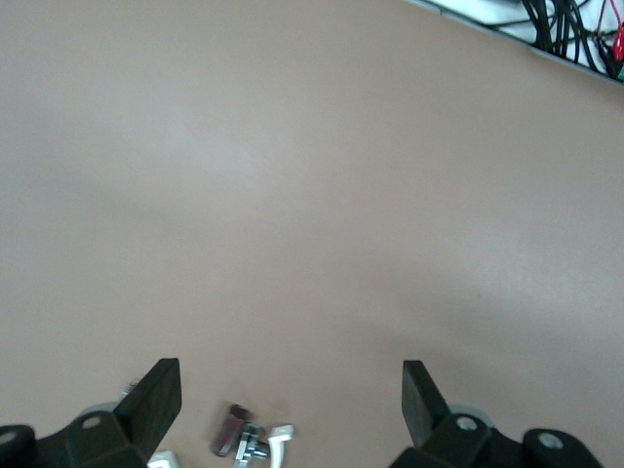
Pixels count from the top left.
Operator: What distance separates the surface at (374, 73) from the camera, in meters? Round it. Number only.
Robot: 0.48
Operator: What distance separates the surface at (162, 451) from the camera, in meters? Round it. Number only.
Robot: 0.52
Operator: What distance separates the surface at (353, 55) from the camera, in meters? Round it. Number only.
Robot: 0.48
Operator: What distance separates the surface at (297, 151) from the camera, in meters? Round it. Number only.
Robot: 0.49
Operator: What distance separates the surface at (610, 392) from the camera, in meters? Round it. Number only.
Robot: 0.49
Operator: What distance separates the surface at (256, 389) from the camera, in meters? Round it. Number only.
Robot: 0.51
